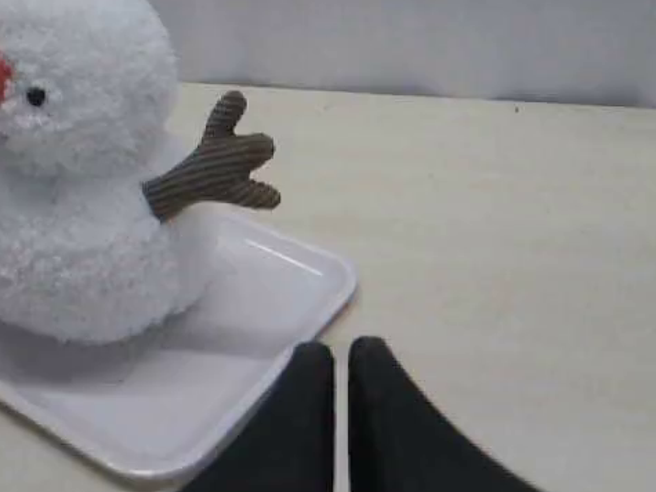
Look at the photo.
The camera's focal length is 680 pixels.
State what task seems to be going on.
Probably picking up the plush snowman or placing it on the tray.
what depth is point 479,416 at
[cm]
35.4
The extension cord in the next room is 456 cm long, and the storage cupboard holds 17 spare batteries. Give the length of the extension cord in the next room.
456 cm
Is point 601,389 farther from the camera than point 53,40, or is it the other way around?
point 601,389
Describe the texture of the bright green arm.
The arm is brown, not green, and looks ribbed.
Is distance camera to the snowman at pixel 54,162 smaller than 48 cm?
yes
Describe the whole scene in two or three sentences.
A fluffy white plush snowman with a brown, twig-like arm sits on a white tray at the left of a pale tabletop. The right side of the table is mostly empty, and a pale grey surface is behind it. Two dark gripper fingers reach in from the bottom edge.
